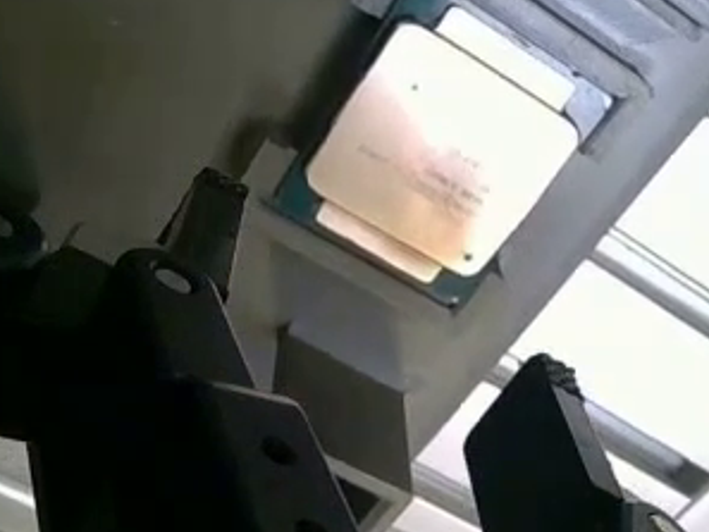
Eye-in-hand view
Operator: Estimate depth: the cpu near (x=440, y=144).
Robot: 181 mm
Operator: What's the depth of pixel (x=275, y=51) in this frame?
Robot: 187 mm
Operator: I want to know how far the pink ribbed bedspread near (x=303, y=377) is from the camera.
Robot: This image doesn't seem to have a pink ribbed bedspread in it.
